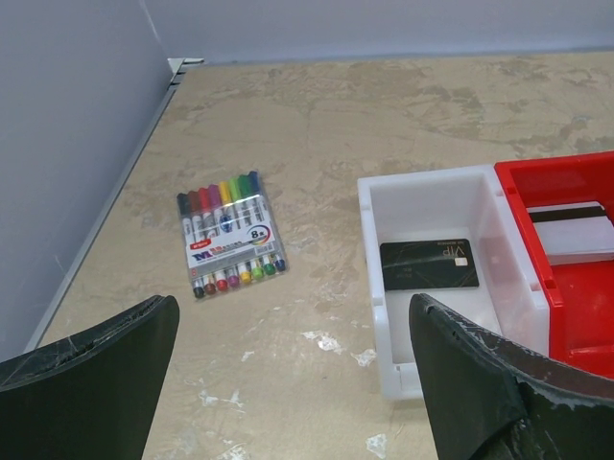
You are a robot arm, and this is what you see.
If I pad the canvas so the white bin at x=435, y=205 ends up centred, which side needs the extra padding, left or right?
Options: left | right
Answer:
right
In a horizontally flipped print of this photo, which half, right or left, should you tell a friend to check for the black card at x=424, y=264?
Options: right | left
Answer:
left
